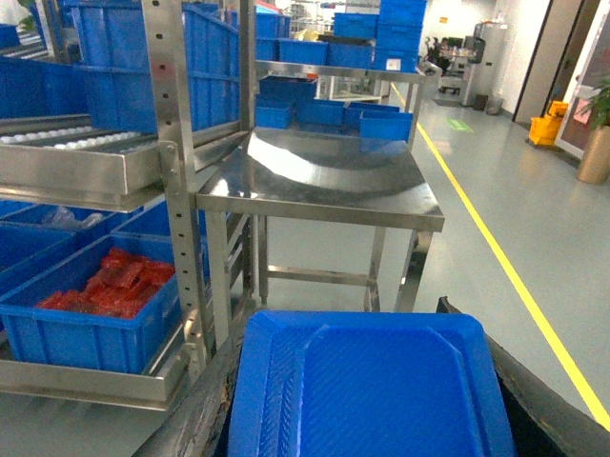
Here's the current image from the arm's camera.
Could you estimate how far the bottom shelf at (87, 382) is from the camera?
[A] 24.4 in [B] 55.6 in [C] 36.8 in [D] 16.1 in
C
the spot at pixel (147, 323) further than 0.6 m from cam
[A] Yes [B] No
A
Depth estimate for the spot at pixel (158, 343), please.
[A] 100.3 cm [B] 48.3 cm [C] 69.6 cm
A
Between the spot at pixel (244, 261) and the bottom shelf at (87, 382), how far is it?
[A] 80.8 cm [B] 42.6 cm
A
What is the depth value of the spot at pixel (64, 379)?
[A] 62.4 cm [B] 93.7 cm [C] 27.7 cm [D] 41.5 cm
B
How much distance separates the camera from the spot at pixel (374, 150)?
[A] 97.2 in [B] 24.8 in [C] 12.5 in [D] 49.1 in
D
